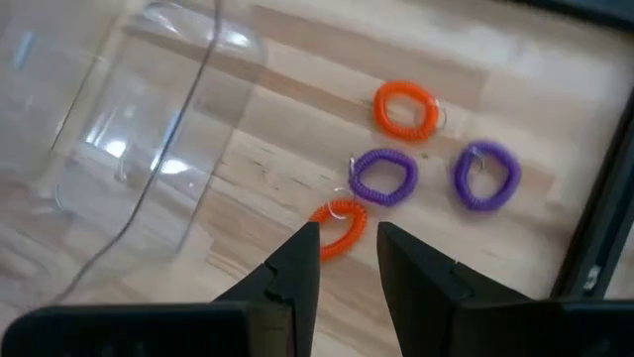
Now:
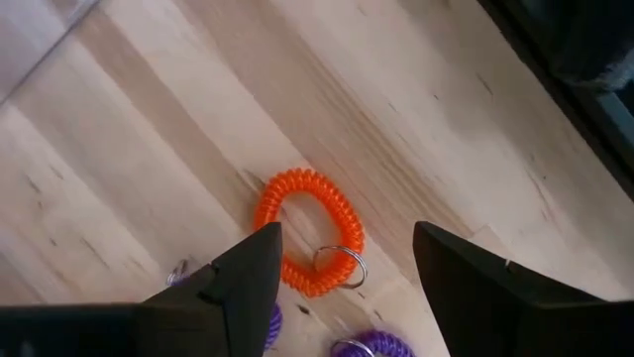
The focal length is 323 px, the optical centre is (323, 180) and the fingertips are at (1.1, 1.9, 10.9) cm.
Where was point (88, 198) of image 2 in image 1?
[289, 156]
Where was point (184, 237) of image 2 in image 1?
[343, 148]
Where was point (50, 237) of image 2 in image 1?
[273, 186]
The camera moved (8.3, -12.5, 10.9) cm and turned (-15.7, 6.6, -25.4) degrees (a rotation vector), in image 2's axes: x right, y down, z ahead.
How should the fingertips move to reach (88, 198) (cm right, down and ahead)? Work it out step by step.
Same point in image 1: (289, 156)
Lens distortion: small
Corrected for the turn = (289, 156) rotated by (15.7, -6.6, 25.4) degrees = (284, 42)
Parallax in x = 284 - 88 = 196 px
Pixels from centre = 284 - 323 = -39 px
Depth = (focal length × move right - pixels from centre × move ahead) / parallax = (323 × 8.3 - (-39) × 10.9) / 196 = (2680.9 - (-425.1)) / 196 = 3106 / 196 = 15.8 cm
Right of the camera = (x - centre x) × depth / focal length = (88 - 323) × 15.8 / 323 = -11.5 cm
Down from the camera = (y - centre y) × depth / focal length = (198 - 180) × 15.8 / 323 = 0.9 cm
Offset = (right, down, depth) - fingertips = (-11.5, 0.9, 15.8) - (1.1, 1.9, 10.9) = (-12.6, -1.0, 4.9) cm
Between the fingers? no
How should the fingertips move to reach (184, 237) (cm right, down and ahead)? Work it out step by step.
Same point in image 1: (343, 148)
Lens distortion: small
Corrected for the turn = (343, 148) rotated by (15.7, -6.6, 25.4) degrees = (340, 61)
Parallax in y = 61 - 237 = -176 px
Pixels from centre = 61 - 180 = -119 px
Depth = (focal length × move down - pixels from centre × move ahead) / parallax = (323 × (-12.5) - (-119) × 10.9) / (-176) = (-4037.5 - (-1297.1)) / (-176) = -2740.4 / (-176) = 15.6 cm
Right of the camera = (x - centre x) × depth / focal length = (184 - 323) × 15.6 / 323 = -6.7 cm
Down from the camera = (y - centre y) × depth / focal length = (237 - 180) × 15.6 / 323 = 2.8 cm
Offset = (right, down, depth) - fingertips = (-6.7, 2.8, 15.6) - (1.1, 1.9, 10.9) = (-7.8, 0.9, 4.7) cm
Between the fingers? no
